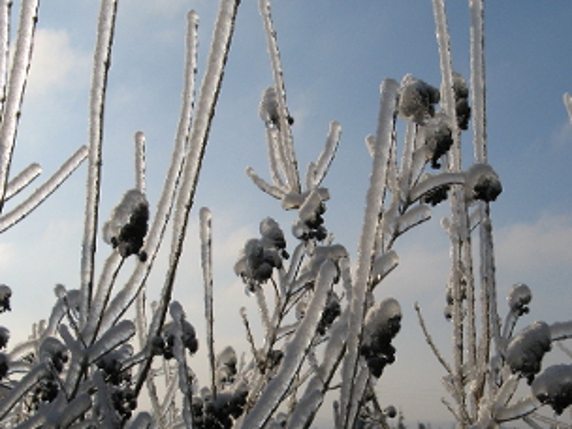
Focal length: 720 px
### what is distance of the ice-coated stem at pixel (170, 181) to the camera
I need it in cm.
34.7 cm

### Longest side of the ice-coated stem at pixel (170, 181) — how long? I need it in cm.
16.5 cm

